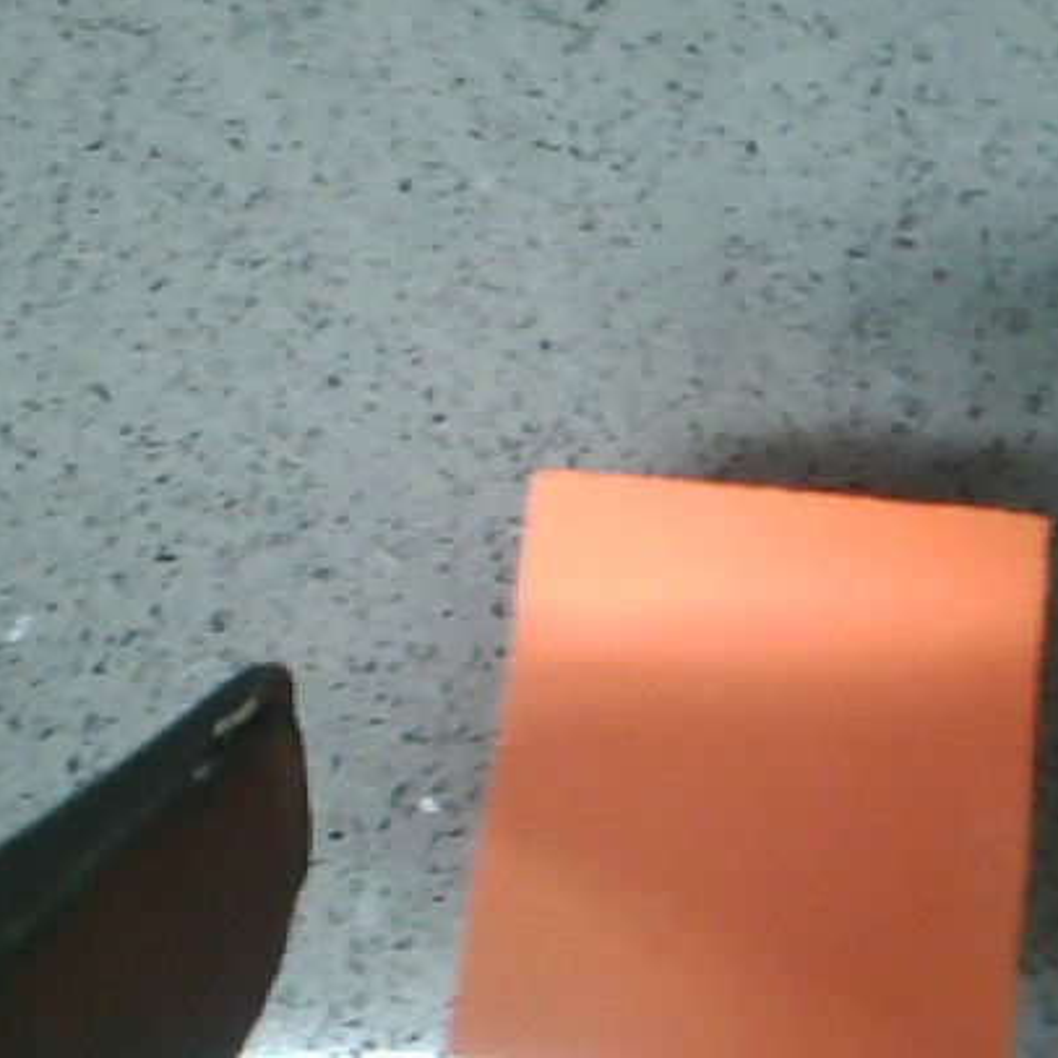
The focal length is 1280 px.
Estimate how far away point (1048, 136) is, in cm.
22.3
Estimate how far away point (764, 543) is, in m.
0.145
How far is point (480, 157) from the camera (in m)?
0.224
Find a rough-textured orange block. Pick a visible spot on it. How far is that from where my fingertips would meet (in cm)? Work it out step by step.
Where the fingertips would meet: at (748, 754), depth ≈ 11.7 cm
Rough-textured orange block: at (757, 829), depth ≈ 13.7 cm
Ahead = object depth - fingertip depth = 13.7 - 11.7 = 2.0 cm
Right of the fingertips ≈ 0.1 cm
Down from the fingertips ≈ 1.4 cm
Total distance = √(ahead² + right² + down²) = √(2.0² + 0.1² + 1.4²) = 2.4 cm
